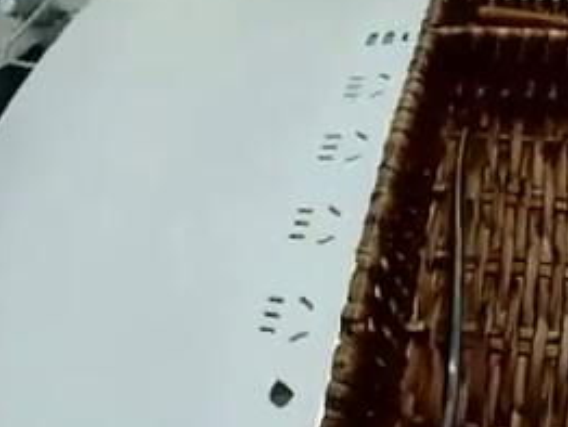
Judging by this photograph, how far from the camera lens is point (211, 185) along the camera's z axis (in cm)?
25.4

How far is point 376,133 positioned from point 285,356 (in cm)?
11.2

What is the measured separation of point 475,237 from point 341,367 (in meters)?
0.077

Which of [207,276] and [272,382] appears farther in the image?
[207,276]

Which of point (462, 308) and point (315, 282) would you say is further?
point (315, 282)

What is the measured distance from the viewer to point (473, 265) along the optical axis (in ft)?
0.488

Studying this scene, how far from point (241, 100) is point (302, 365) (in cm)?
17.4

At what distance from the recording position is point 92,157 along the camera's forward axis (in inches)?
13.58

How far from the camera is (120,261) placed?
0.859ft

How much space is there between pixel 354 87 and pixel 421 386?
16.5 cm

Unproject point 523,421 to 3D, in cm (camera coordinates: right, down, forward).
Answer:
(7.1, 6.3, 11.4)

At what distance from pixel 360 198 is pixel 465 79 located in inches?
2.70

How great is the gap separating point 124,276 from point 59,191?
0.145m

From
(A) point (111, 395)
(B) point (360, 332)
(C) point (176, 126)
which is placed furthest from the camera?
(C) point (176, 126)

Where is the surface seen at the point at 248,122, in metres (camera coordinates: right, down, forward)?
(-0.023, -0.053, 0.268)

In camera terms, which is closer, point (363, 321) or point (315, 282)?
point (363, 321)

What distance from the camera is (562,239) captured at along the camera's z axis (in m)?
0.138

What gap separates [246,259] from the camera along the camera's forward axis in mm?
215

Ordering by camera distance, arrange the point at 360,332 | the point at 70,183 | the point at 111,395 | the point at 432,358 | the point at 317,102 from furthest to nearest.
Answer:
the point at 70,183, the point at 317,102, the point at 111,395, the point at 432,358, the point at 360,332

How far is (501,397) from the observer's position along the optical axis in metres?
0.121

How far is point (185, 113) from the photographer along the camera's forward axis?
0.307 m

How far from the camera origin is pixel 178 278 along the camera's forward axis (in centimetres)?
23.1

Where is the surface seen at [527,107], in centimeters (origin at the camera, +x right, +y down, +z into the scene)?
(9.7, -4.8, 16.9)
